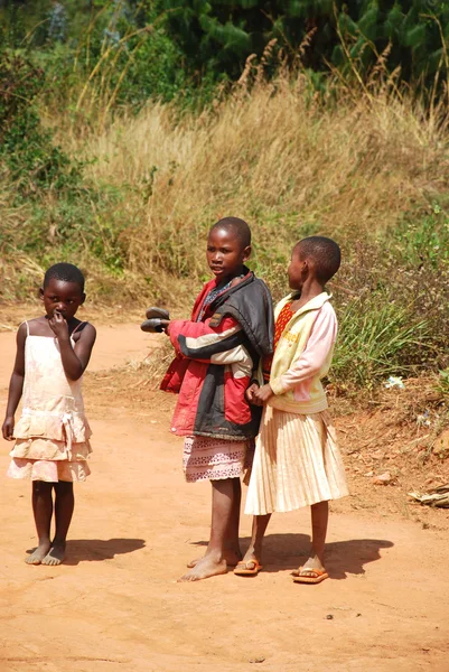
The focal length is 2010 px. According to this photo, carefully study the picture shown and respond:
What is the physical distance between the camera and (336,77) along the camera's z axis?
27453 mm

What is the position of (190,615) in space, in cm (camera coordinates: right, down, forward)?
(-13, 109, 780)

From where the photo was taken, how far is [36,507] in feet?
29.0

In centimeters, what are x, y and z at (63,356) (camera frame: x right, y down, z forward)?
(-69, 9, 855)

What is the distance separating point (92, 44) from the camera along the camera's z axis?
30.6 metres

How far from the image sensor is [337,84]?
2798cm

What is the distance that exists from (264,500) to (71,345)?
1.06 meters

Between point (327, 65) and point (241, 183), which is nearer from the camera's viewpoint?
point (241, 183)

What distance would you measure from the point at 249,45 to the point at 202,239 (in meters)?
7.48

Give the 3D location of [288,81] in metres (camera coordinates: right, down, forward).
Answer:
(0.88, -3.50, 27.52)

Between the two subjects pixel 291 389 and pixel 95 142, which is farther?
pixel 95 142

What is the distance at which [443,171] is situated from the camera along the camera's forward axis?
23937 mm

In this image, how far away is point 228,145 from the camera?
24.5 metres

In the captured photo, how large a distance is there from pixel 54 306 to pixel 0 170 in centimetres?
1529

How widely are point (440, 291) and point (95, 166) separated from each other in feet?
34.8

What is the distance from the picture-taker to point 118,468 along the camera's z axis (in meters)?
12.3

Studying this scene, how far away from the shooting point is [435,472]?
39.8 feet

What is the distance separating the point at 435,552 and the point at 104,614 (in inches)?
97.3

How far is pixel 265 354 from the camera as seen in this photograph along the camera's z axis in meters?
8.52

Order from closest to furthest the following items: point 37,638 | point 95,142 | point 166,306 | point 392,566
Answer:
point 37,638 → point 392,566 → point 166,306 → point 95,142

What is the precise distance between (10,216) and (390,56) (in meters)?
8.24

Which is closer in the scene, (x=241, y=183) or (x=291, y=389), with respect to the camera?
(x=291, y=389)

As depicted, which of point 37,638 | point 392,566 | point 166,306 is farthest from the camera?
point 166,306
